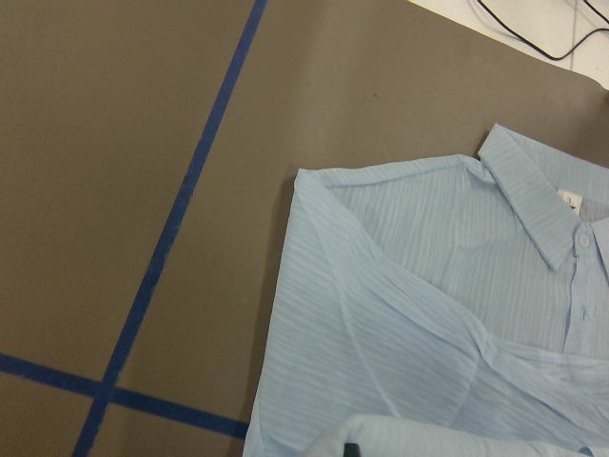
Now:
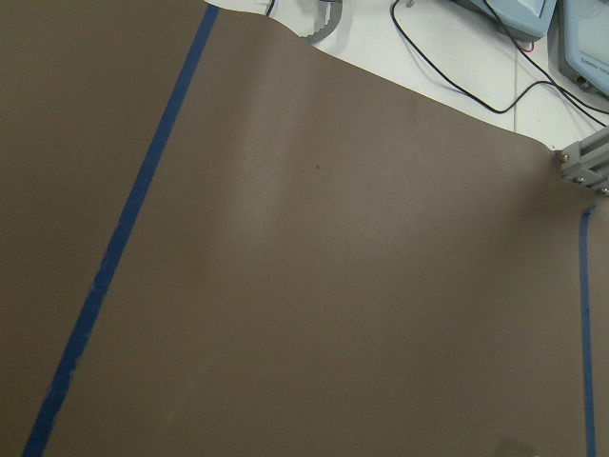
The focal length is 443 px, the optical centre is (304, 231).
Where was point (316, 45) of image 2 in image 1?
out of view
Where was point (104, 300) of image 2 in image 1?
[192, 198]
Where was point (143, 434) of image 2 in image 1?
[224, 307]
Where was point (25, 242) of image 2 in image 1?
[128, 147]
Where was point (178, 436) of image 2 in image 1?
[252, 311]
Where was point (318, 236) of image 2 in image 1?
[374, 156]
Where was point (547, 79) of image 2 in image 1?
[607, 26]
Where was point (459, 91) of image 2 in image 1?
[515, 38]
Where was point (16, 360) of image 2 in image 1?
[124, 239]
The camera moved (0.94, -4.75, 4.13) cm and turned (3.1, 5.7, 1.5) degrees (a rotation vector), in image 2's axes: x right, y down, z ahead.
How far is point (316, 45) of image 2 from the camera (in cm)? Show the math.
Match in image 1: out of view, so can't triangulate
Estimated depth ≈ 53.5 cm
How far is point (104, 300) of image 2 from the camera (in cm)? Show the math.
Match in image 1: (192, 198)
Lens distortion: small
Corrected for the turn = (192, 198) rotated by (-3.1, -5.7, -1.5) degrees = (144, 225)
Shift in y = 225 - 300 = -75 px
Pixels from centre = 225 - 231 = -6 px
Depth = (focal length · move down - pixels from centre · move ahead) / shift = (443 · (-4.75) - (-6) · 4.13) / (-75) = (-2104.25 - (-24.78)) / (-75) = -2079.47 / (-75) = 27.7 cm
